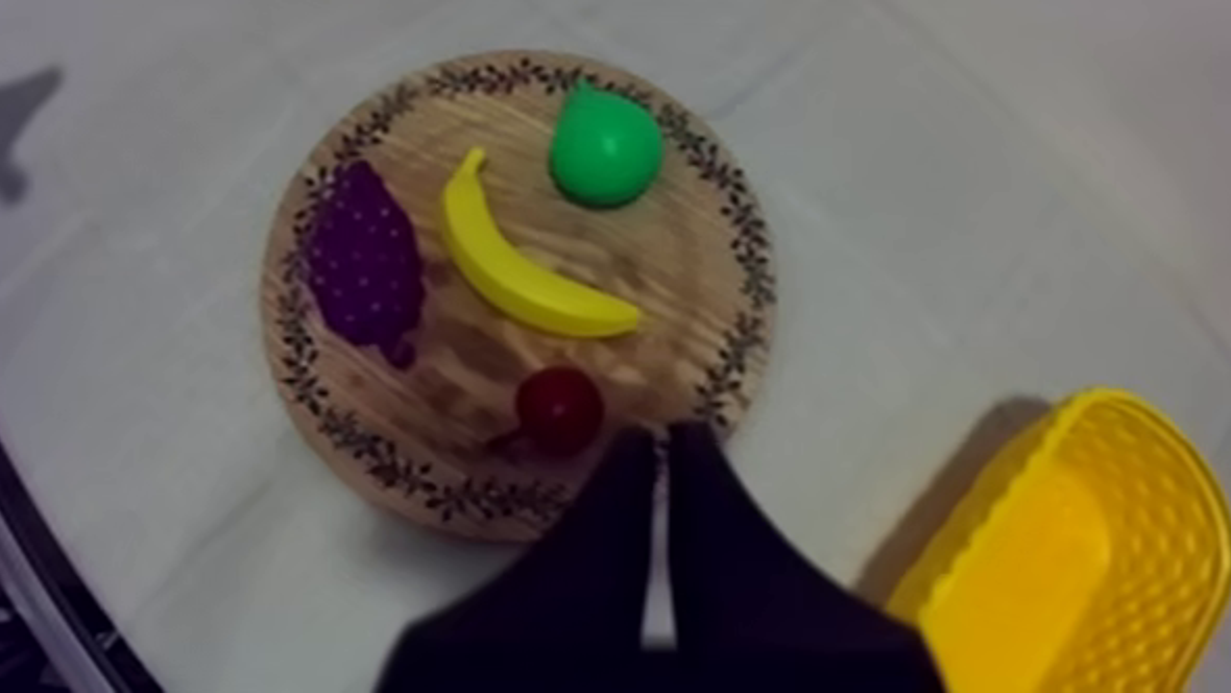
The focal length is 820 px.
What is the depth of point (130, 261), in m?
0.41
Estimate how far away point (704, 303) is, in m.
0.47
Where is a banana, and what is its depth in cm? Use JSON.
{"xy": [556, 303], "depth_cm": 42.9}
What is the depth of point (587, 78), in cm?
50.3
